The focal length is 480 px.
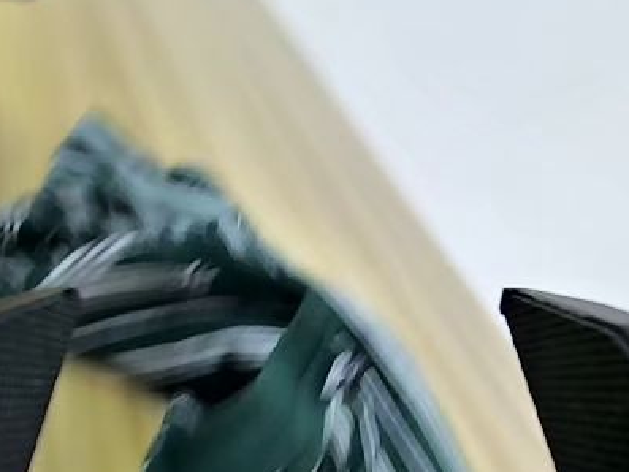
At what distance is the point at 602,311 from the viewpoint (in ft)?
0.262

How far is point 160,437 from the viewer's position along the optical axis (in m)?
0.167

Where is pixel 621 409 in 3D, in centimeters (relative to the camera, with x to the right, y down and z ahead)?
(4.0, 2.3, 6.8)

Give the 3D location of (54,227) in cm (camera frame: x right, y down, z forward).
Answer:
(-11.1, -0.4, 19.4)

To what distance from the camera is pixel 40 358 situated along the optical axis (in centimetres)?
7.5

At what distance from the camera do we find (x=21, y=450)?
71mm

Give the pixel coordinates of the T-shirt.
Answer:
(252, 396)

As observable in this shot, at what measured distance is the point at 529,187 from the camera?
627 mm

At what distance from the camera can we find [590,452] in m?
0.075

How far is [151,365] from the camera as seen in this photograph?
19.6 centimetres

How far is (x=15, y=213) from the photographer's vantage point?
193 millimetres
